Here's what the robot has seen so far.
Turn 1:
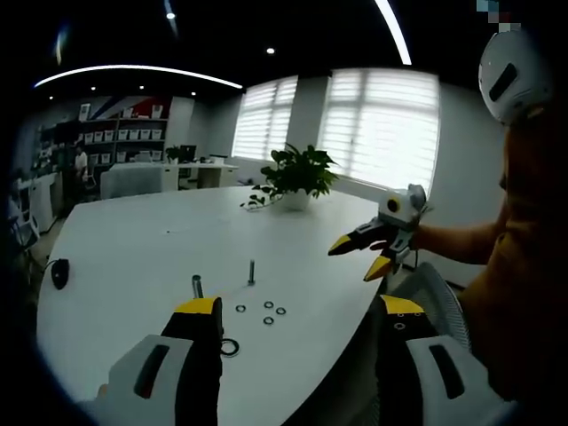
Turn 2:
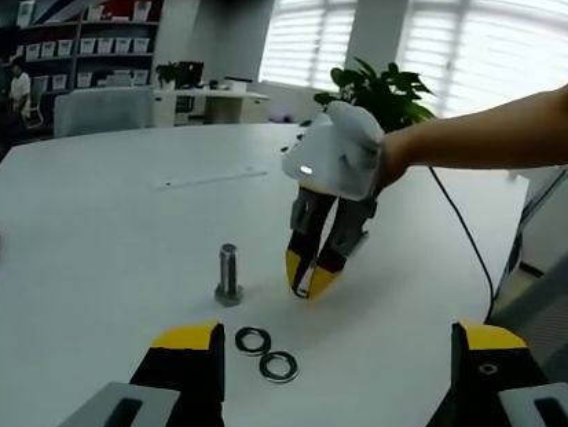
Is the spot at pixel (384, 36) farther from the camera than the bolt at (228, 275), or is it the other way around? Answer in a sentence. Given the spot at pixel (384, 36) and the bolt at (228, 275), the farther one from the lens is the spot at pixel (384, 36).
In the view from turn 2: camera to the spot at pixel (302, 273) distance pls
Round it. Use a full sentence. The distance from the camera to the spot at pixel (302, 273) comes out to 32 cm.
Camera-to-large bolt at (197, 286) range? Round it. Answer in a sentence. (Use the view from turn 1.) Looking through the camera, the large bolt at (197, 286) is about 27 cm away.
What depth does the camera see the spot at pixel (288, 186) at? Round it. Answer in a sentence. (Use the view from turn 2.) The estimated depth of the spot at pixel (288, 186) from the camera is 67 cm.
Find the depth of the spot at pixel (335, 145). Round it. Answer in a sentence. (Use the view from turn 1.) Measured from the camera, the spot at pixel (335, 145) is 257 cm away.
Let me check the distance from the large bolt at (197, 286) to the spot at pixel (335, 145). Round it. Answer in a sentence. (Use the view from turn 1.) As the crow flies, the large bolt at (197, 286) to the spot at pixel (335, 145) is 270 cm.
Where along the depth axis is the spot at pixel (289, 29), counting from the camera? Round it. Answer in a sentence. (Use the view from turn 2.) From the look of it, the spot at pixel (289, 29) is 357 cm from the camera.
